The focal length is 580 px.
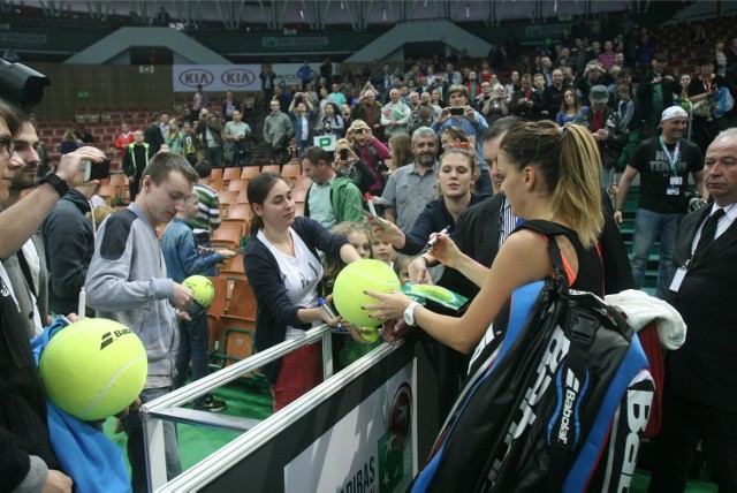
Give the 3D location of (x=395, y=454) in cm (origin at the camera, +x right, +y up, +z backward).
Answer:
(10, -75, -211)

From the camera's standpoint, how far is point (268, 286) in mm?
2299

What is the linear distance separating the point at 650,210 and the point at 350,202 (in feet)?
9.24

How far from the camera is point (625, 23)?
14438 millimetres

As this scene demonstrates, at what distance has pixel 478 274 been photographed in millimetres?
1977

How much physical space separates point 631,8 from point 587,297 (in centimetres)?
2350

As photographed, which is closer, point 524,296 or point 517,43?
point 524,296

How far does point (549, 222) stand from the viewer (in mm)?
1450

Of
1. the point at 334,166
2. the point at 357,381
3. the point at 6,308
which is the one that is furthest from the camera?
the point at 334,166

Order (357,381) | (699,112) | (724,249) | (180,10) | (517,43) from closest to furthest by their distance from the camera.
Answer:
1. (357,381)
2. (724,249)
3. (699,112)
4. (517,43)
5. (180,10)

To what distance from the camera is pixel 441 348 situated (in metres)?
2.36

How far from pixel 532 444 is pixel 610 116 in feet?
19.7

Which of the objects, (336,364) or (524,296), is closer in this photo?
(524,296)

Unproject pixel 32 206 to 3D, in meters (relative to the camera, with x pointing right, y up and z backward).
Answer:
(-0.88, 0.10, -1.52)

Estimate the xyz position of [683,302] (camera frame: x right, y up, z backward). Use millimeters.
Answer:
(1290, -229, -2383)

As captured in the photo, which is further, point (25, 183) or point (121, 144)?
point (121, 144)

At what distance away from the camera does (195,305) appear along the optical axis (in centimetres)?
264

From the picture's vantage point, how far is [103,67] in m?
22.1

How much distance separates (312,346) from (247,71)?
21.3 m

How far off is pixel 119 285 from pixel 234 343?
9.33 ft

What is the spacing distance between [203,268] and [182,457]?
1196 millimetres

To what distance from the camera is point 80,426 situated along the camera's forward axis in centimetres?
125

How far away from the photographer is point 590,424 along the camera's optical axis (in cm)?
129
